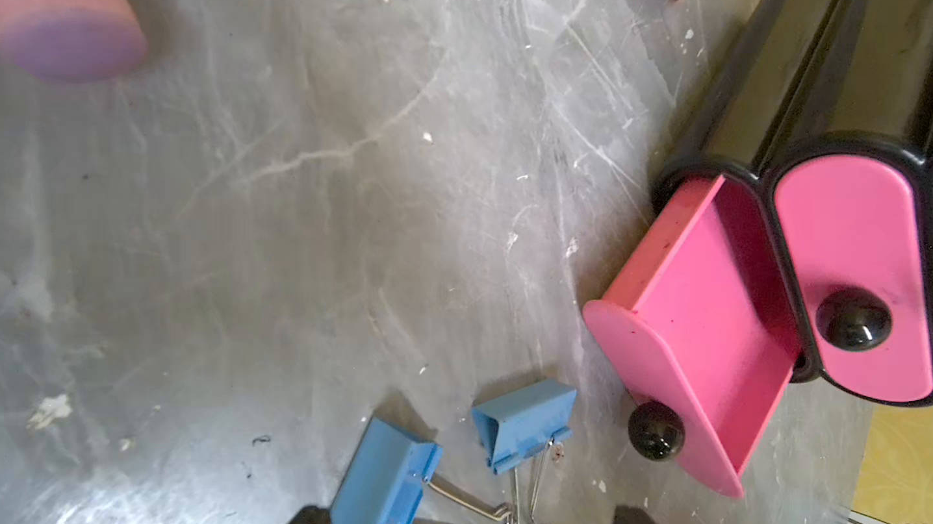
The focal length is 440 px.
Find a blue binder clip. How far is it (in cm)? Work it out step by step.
Position in the image: (520, 423)
Edges: (518, 390), (541, 451)
Span in the image = √((541 − 518)² + (451 − 390)²) = 65 px
Actual span ≈ 3.0 cm
Depth = focal length × actual span ÷ span in the image = 440 × 3.0 ÷ 65 = 20.3 cm
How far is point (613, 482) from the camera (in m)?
0.271
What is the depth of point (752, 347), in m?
0.334
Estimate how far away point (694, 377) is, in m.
0.305
